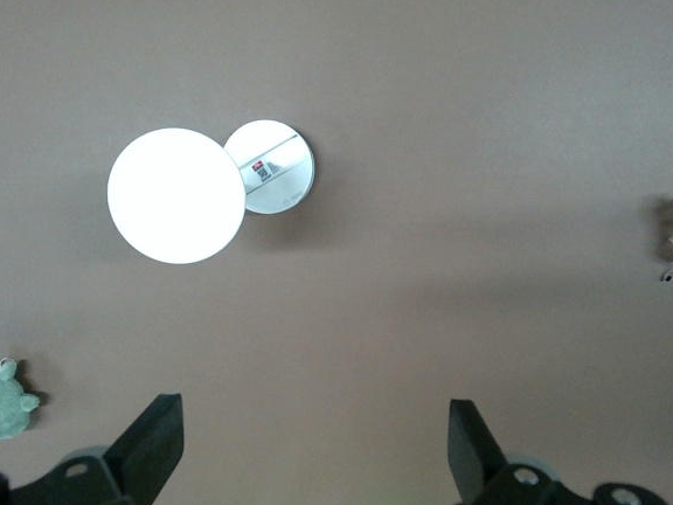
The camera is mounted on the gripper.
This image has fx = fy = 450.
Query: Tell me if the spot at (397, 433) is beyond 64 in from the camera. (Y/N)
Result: N
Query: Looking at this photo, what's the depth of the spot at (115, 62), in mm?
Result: 593 mm
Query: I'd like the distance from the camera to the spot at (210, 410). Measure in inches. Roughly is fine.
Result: 26 in
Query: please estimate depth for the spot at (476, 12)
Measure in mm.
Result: 569 mm
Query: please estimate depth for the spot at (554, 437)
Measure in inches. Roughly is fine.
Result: 26 in
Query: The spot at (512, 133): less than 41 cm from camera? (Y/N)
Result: N
